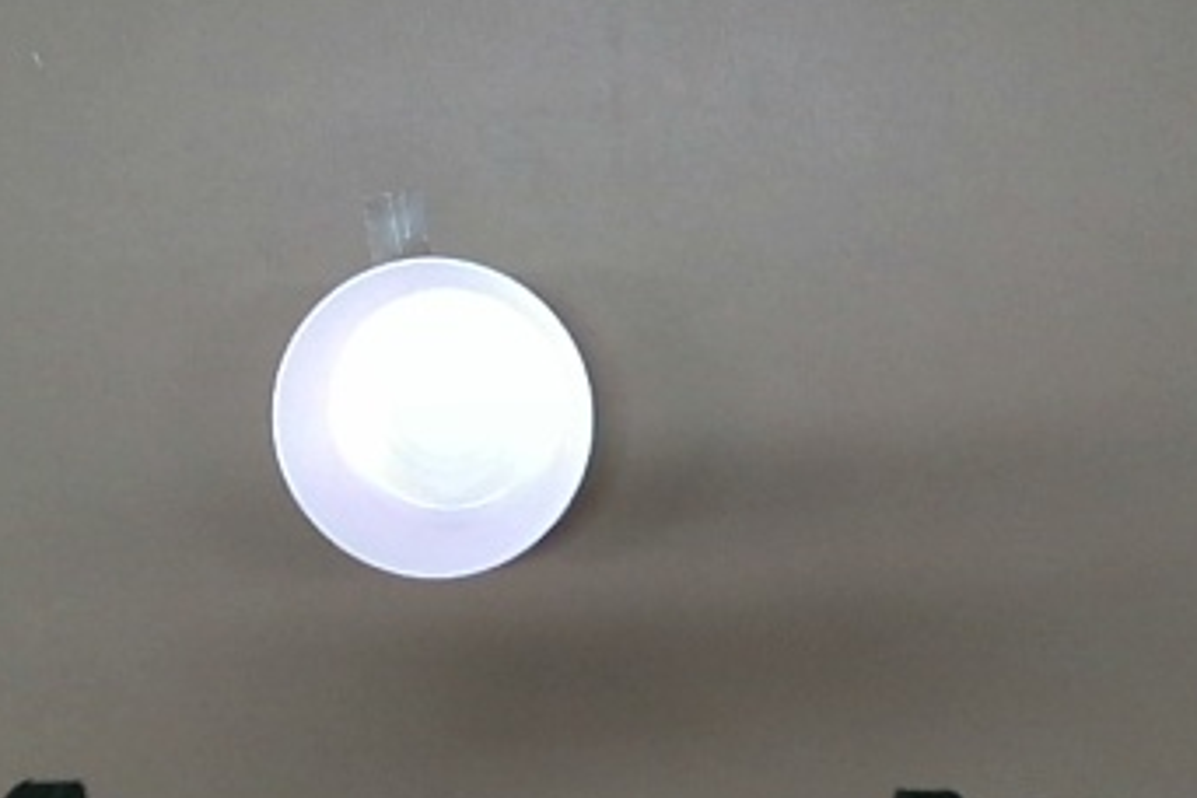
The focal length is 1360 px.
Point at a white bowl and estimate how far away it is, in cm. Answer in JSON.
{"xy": [435, 400], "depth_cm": 54.4}
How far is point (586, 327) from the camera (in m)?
0.543
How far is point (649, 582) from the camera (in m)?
0.546
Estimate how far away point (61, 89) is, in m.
0.545
